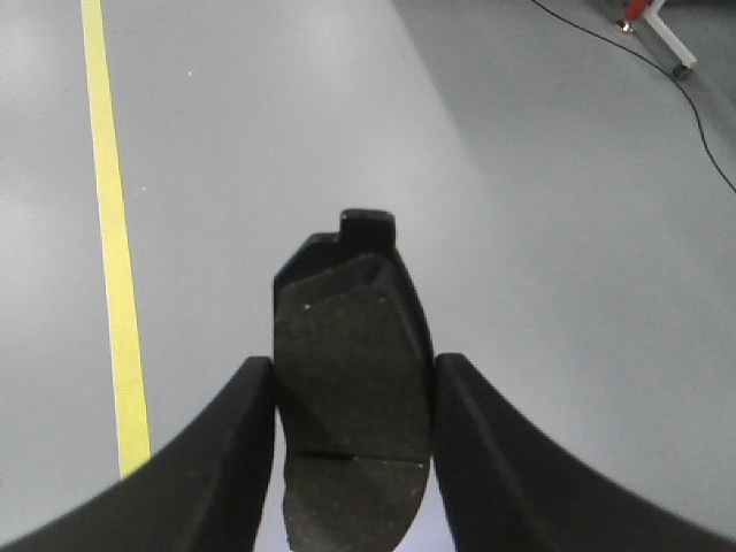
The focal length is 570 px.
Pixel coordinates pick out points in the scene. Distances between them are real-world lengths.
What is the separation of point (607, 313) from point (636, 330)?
2.95 inches

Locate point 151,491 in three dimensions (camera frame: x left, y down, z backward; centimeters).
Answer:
(2.7, 3.2, -7.6)

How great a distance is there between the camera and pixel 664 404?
4.201 feet

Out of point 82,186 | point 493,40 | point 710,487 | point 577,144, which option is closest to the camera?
point 710,487

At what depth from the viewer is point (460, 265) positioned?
1425 millimetres

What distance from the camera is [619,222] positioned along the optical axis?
5.228ft

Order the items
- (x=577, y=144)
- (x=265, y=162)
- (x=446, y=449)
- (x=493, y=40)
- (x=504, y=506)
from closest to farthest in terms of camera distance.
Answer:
(x=504, y=506), (x=446, y=449), (x=265, y=162), (x=577, y=144), (x=493, y=40)

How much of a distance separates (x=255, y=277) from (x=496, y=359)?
0.577m

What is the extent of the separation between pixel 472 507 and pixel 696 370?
4.915 ft

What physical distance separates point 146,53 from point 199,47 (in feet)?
0.513

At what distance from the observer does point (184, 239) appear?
133.8 cm

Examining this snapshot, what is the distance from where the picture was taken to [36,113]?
1499 mm

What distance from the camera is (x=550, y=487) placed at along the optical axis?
0.075 metres

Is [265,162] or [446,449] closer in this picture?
[446,449]

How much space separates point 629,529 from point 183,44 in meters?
1.896

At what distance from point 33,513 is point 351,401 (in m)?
1.096

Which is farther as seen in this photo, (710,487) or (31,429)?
(710,487)

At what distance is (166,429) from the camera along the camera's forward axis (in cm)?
107.7

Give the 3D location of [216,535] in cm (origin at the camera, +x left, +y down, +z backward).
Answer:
(1.8, 3.8, -7.7)

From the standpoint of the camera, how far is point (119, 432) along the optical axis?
1068mm

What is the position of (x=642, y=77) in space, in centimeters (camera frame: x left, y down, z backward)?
(-101.9, -62.0, -201.8)

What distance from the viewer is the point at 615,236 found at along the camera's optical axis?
1562 mm

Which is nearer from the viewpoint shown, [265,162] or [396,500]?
[396,500]
